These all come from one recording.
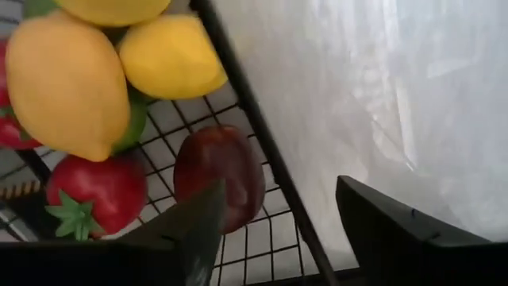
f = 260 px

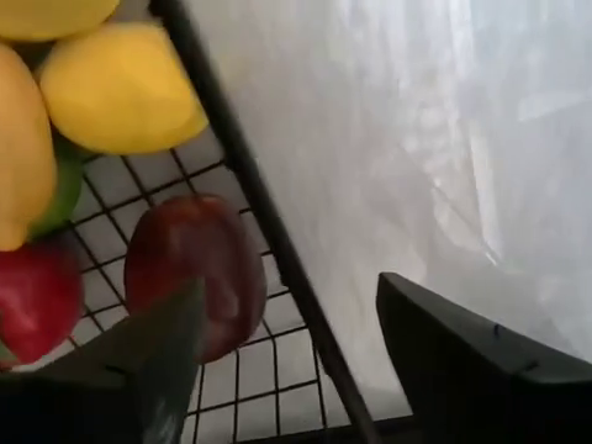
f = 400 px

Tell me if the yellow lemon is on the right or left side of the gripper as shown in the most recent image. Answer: left
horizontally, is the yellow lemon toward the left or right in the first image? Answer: left
